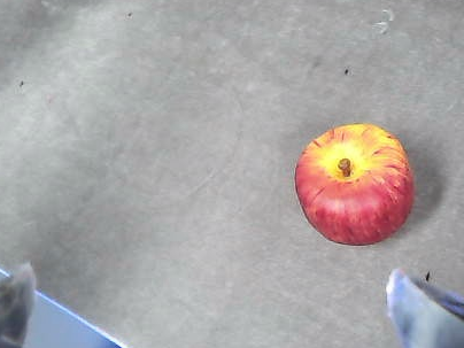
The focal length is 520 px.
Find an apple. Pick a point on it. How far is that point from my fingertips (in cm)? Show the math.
Where the fingertips would meet: at (215, 284), depth ≈ 13.4 cm
Apple: at (353, 171), depth ≈ 30.2 cm
Forward = object depth - fingertip depth = 30.2 - 13.4 = 16.8 cm
Right of the fingertips ≈ 8.0 cm
Down from the fingertips ≈ -3.3 cm
Distance = sqrt(forward^2 + right^2 + down^2) = sqrt(16.8^2 + 8.0^2 + (-3.3)^2) = 18.9 cm
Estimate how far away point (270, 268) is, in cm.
35.8
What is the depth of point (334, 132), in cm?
31.4
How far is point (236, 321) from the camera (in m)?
0.350
